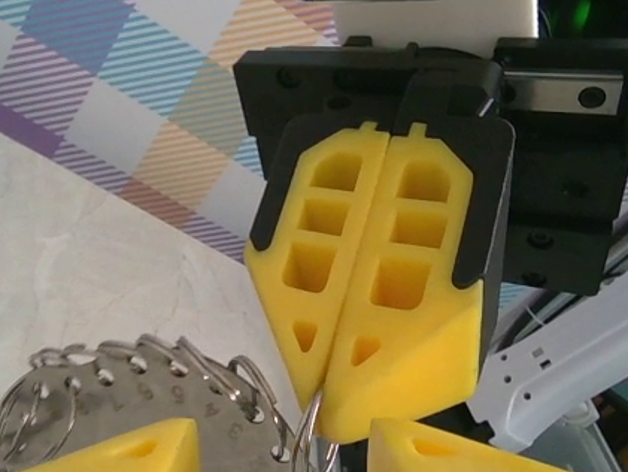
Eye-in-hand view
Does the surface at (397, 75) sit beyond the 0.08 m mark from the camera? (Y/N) Y
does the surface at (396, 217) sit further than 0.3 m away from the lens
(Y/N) N
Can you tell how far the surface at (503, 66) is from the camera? I'd say 0.147 m.
